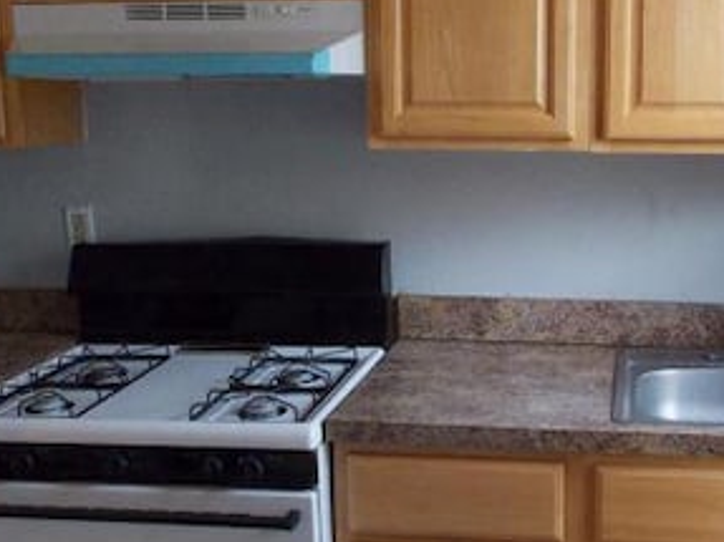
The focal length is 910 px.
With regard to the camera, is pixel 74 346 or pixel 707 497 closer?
pixel 707 497

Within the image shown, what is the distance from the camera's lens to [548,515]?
64.7 inches

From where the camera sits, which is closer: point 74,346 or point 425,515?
point 425,515

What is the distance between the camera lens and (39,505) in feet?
5.90

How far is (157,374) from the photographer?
6.76 feet

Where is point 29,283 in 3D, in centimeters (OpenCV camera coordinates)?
(-83, 3, 248)

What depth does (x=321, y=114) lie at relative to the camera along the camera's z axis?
2.19m

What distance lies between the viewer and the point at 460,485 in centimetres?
167

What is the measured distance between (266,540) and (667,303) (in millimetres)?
1012

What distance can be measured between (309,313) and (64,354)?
57cm

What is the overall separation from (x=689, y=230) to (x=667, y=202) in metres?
0.08

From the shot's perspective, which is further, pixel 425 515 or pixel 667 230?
pixel 667 230

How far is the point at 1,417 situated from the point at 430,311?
3.00ft

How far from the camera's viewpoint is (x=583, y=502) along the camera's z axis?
5.36ft

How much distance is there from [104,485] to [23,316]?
85 centimetres

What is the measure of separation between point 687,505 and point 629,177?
777 mm

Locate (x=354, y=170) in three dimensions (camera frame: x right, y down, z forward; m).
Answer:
(-0.01, -0.24, 2.20)

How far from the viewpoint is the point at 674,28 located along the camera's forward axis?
1649 mm

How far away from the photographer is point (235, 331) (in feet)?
7.37

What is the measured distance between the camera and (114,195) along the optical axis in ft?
7.79

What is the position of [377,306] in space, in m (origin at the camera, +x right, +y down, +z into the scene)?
(0.04, 0.08, 2.13)

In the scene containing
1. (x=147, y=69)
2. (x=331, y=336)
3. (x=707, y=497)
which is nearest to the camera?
(x=707, y=497)

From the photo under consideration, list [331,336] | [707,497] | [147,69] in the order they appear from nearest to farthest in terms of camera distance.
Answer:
[707,497]
[147,69]
[331,336]
